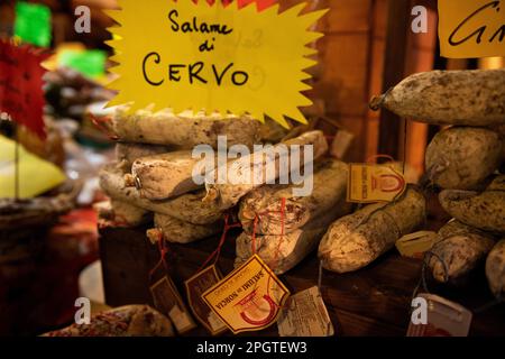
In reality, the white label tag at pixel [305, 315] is 1.8 inches wide.
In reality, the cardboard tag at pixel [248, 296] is 2.4 inches wide.
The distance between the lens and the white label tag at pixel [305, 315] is 24.7 inches.
